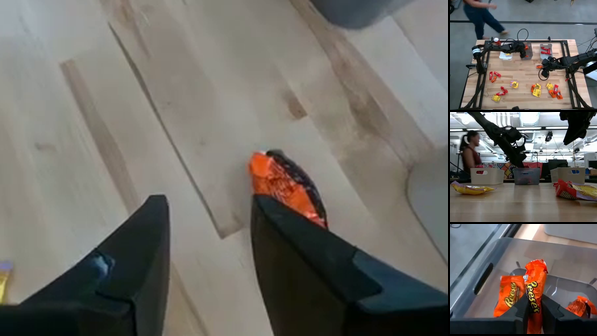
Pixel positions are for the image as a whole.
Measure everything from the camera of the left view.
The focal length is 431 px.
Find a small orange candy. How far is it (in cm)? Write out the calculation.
Location: (287, 184)
Edge pixels: (249, 164), (320, 198)
Span in pixels = sqrt((320 - 249)^2 + (198 - 164)^2) = 79 px
Real span: about 4.6 cm
Distance = focal length * real span / span in pixels = 431 * 4.6 / 79 = 25.1 cm
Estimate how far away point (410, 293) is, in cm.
6.1
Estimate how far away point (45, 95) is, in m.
0.290
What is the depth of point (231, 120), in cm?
27.9
